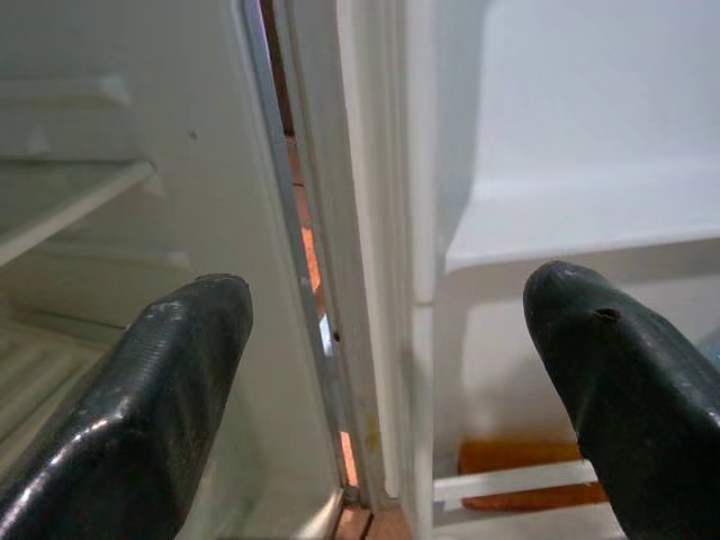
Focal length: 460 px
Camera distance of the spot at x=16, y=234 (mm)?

258mm

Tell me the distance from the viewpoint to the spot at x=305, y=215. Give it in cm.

31.5cm

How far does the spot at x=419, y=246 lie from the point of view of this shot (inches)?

8.6in

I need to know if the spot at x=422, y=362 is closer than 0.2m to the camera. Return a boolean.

False

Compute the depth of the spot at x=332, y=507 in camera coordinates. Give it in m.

0.523m

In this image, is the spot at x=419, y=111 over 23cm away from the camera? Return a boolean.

False

